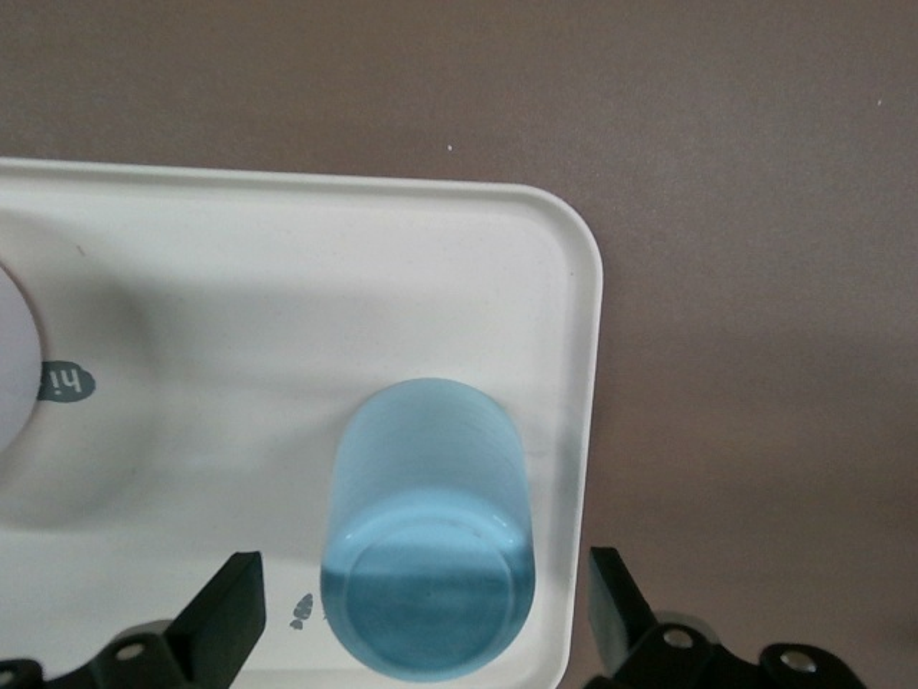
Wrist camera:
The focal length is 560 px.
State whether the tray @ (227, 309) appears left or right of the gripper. left
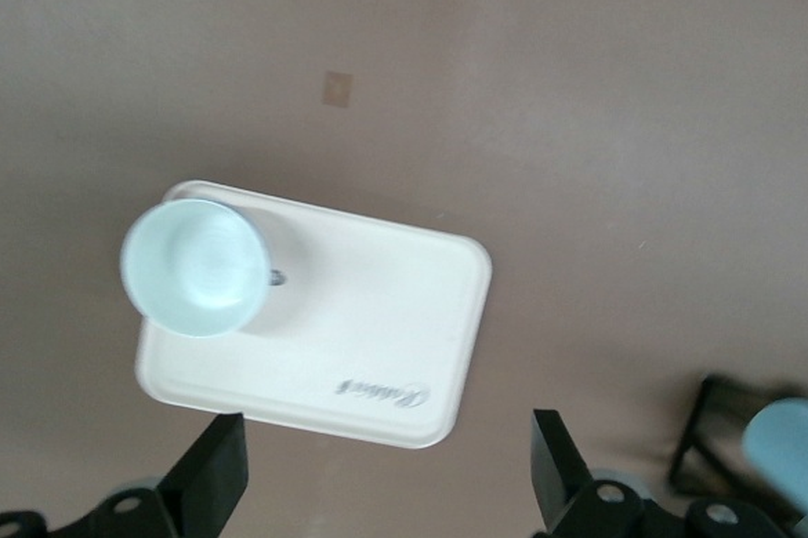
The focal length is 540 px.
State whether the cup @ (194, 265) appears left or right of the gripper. left
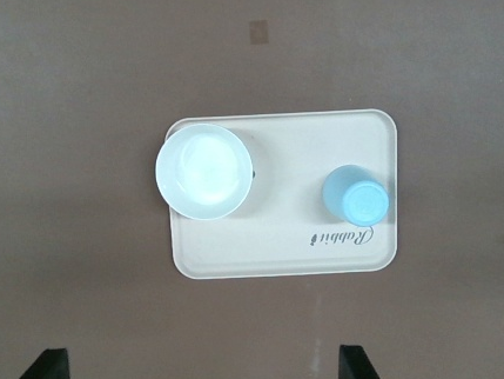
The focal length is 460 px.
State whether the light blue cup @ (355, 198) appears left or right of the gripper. right
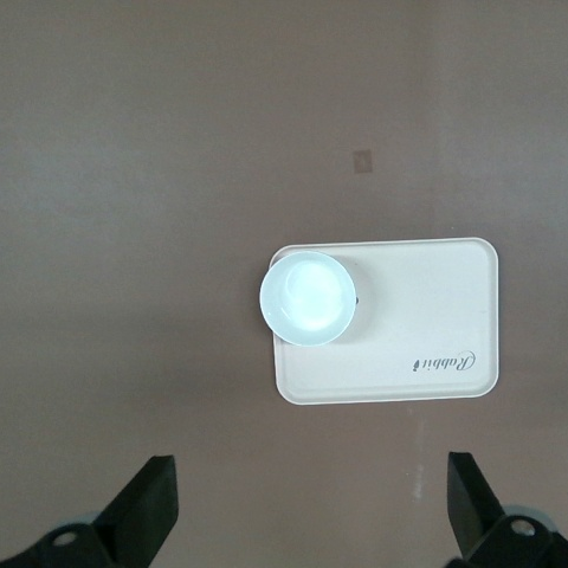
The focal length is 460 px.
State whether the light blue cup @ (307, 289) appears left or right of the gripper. left
